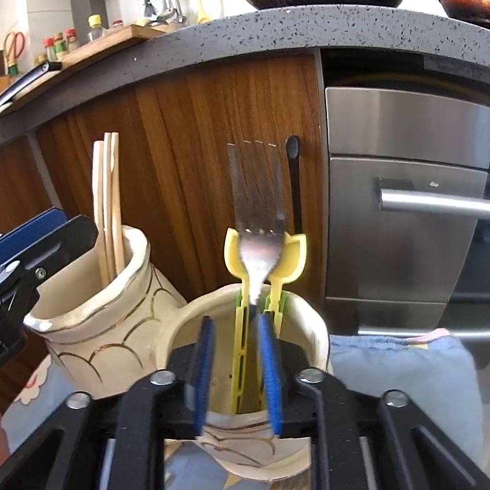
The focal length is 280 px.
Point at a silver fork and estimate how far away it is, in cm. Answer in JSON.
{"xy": [257, 181], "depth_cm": 13.6}
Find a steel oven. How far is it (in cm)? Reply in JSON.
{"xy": [467, 214], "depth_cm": 21.6}
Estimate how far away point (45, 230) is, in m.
0.14
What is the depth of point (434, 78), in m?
0.23
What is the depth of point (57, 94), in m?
0.28
